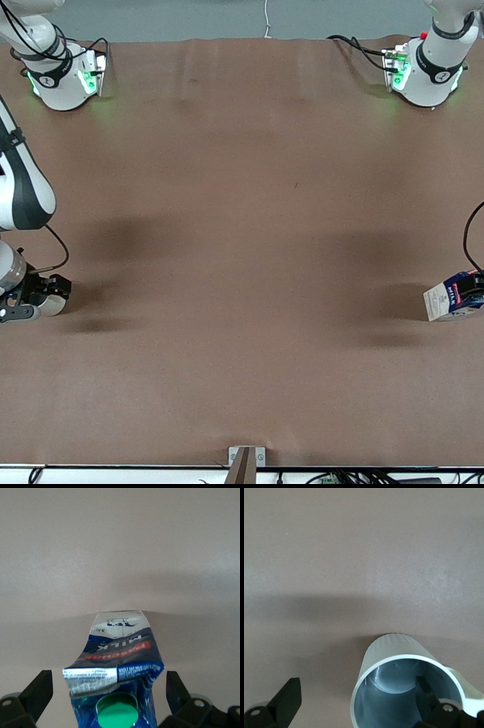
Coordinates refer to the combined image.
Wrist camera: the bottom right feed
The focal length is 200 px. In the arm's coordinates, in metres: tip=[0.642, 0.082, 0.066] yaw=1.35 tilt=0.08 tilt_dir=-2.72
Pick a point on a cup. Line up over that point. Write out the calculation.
Cup: pixel (403, 687)
Spot straight below the gripper: (358, 680)
Error right in the picture ≈ 0.045 m
Error up in the picture ≈ -0.036 m
Picture right, in the arm's axes = (cos(yaw), sin(yaw)) = (cos(1.35), sin(1.35)) = (0.219, 0.976)
Picture up, in the arm's axes = (-sin(yaw), cos(yaw)) = (-0.976, 0.219)
Move = error right * picture right + error up * picture up = 0.045 * (0.219, 0.976) + (-0.036) * (-0.976, 0.219) = (0.045, 0.036) m
Goal = tip + move = (0.642, 0.082) + (0.045, 0.036) = (0.687, 0.118) m
Distance to move = sqrt(0.045^2 + 0.036^2) = 0.058 m
Already lined up (within 0.02 m)? 0.058 >= 0.02, so no
